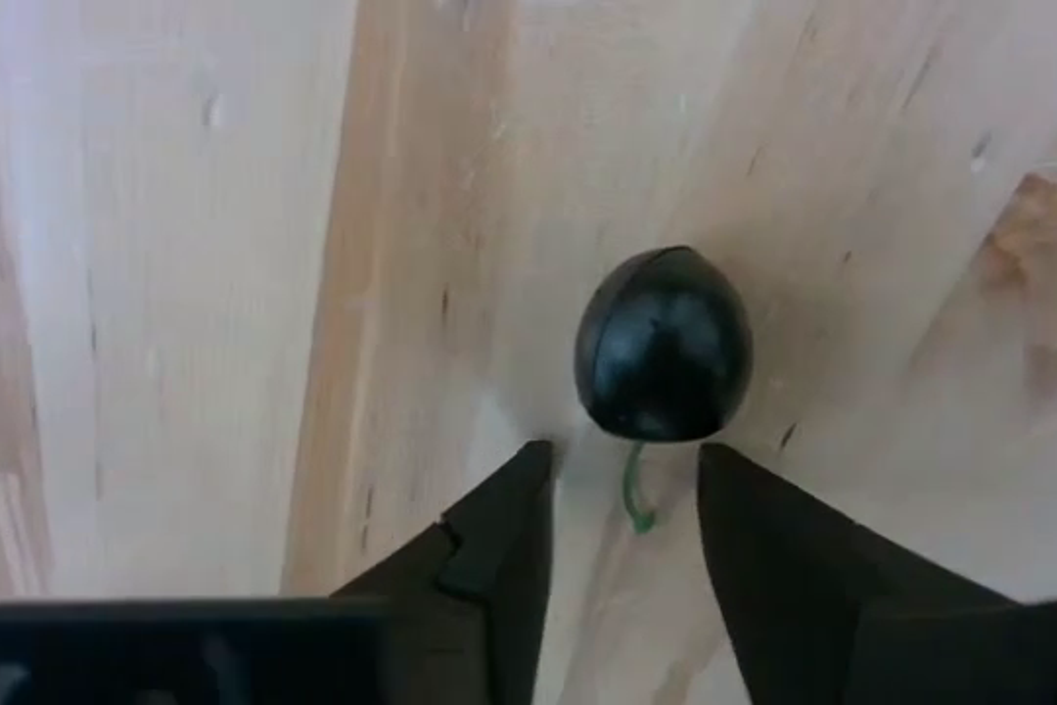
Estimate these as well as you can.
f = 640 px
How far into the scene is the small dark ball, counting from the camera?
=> 86 millimeters
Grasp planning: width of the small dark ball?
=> 25 millimeters
